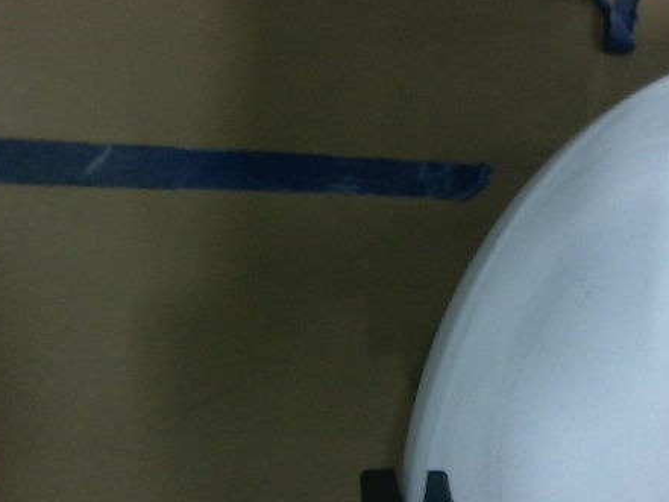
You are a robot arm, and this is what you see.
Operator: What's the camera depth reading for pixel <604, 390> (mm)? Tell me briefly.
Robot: The camera is 213 millimeters from pixel <604, 390>.
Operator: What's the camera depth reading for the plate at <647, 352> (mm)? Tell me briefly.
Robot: The camera is 215 millimeters from the plate at <647, 352>.
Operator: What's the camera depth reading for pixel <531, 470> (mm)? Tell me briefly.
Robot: The camera is 211 millimeters from pixel <531, 470>.
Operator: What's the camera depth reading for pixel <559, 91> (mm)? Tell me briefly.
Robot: The camera is 195 millimeters from pixel <559, 91>.
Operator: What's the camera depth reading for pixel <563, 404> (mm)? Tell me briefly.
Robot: The camera is 211 millimeters from pixel <563, 404>.
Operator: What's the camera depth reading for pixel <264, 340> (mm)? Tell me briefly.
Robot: The camera is 185 millimeters from pixel <264, 340>.
